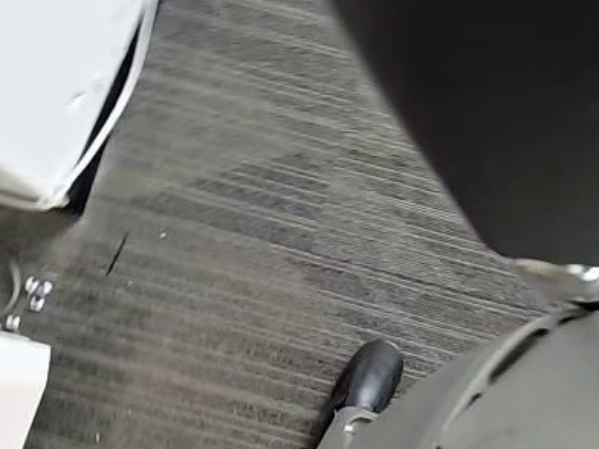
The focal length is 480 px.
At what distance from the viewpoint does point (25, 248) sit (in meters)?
0.667

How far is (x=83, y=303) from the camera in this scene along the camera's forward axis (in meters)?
0.646

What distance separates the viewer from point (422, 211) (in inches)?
24.33

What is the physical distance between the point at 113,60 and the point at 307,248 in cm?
31.1

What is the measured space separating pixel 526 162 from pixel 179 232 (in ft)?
2.010

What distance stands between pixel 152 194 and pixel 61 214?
11.3 cm

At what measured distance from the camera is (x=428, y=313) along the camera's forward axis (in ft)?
1.936

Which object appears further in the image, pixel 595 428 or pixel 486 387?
pixel 486 387

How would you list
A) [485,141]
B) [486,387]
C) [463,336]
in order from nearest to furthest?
[485,141] < [486,387] < [463,336]

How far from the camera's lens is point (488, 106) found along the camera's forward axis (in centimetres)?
5.9

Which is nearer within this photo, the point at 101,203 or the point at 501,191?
the point at 501,191

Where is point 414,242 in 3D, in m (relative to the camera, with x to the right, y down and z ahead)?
(0.149, 0.022, 0.611)

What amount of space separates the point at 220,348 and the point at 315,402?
0.452ft

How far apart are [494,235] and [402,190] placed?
560 millimetres

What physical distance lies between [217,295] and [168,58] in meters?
0.313

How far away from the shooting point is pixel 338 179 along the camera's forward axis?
64.1 centimetres

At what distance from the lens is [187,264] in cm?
64.0

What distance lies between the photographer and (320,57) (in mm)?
675

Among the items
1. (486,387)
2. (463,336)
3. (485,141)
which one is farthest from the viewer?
(463,336)

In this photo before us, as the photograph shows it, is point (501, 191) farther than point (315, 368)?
No

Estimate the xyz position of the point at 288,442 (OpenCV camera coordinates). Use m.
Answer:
(-0.017, 0.273, 0.577)

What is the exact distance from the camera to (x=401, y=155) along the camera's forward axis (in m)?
0.637

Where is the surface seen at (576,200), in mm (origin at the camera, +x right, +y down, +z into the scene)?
(42, -4, 69)
